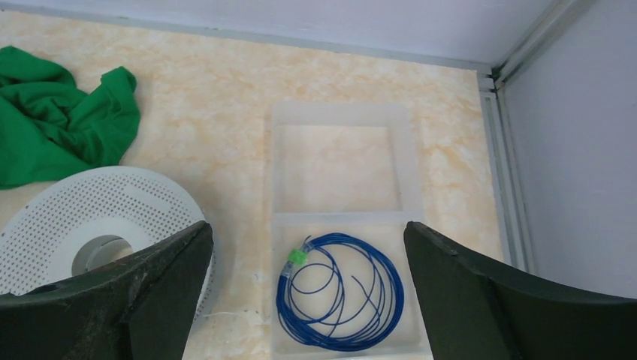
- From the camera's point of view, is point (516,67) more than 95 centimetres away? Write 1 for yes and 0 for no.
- 0
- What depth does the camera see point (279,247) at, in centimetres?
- 39 centimetres
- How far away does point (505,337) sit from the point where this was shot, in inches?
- 3 inches
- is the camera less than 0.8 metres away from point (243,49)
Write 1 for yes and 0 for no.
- 1
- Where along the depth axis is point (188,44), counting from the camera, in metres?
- 0.48 metres
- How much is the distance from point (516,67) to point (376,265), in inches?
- 16 inches
